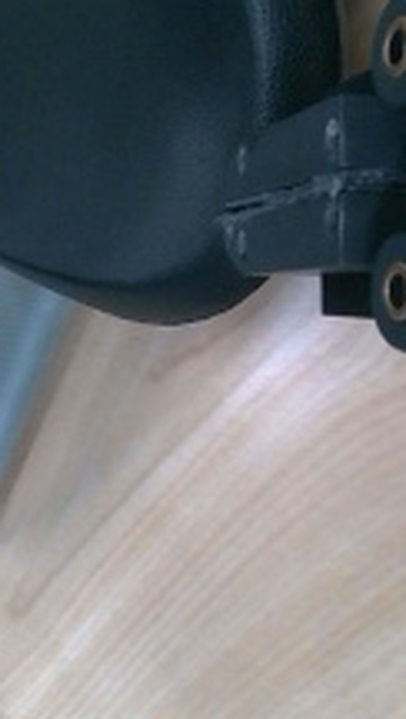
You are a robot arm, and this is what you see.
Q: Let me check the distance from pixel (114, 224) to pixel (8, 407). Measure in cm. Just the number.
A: 9.2
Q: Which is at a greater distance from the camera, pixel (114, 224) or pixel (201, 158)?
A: pixel (114, 224)
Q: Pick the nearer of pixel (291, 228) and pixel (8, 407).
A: pixel (291, 228)
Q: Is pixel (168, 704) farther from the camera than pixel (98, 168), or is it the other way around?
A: pixel (168, 704)
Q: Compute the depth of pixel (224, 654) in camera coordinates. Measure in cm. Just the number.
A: 20.0
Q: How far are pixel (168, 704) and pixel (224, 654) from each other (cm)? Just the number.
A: 3.3
